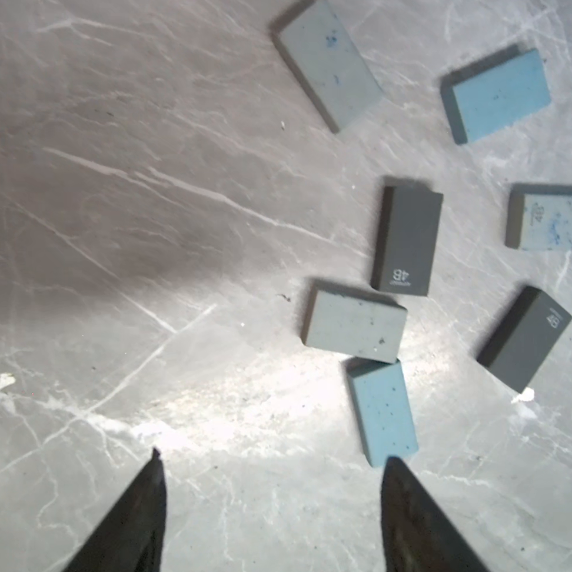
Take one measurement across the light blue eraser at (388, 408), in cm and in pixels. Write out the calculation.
Physical size ≈ 2.6 cm
Edges: (355, 416), (410, 404)
Size in the image = sqrt((410 - 355)^2 + (416 - 404)^2) = 56 px
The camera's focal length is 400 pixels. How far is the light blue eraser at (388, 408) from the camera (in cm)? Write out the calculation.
Depth = focal length * physical size / size in the image = 400 * 2.6 / 56 = 18.6 cm
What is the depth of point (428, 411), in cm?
20.0
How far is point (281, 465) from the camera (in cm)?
19.0
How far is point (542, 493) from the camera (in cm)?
21.7
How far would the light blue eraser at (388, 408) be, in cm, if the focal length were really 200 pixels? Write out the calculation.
Depth = focal length * physical size / size in the image = 200 * 2.6 / 56 = 9.3 cm
